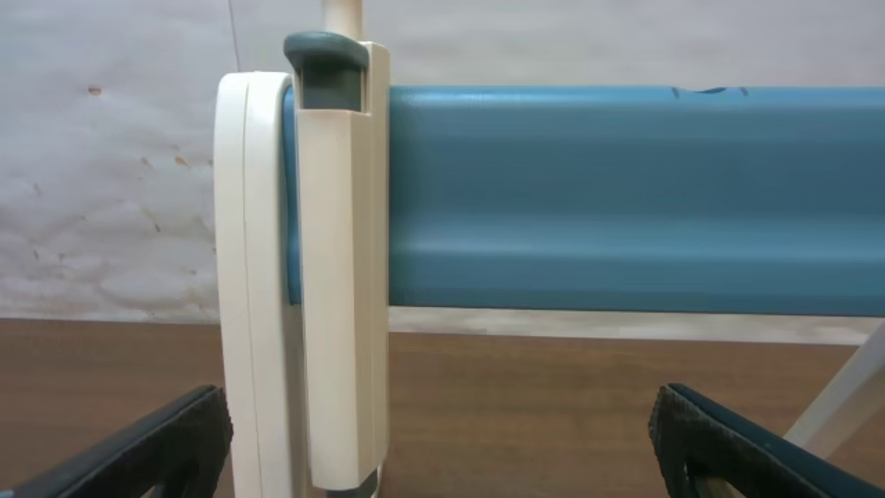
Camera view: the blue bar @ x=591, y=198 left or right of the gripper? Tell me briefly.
The blue bar? right.

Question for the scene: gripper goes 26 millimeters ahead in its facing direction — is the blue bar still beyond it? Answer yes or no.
Yes

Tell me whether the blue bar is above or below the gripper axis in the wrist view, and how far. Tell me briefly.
20 millimeters up in the tool frame.

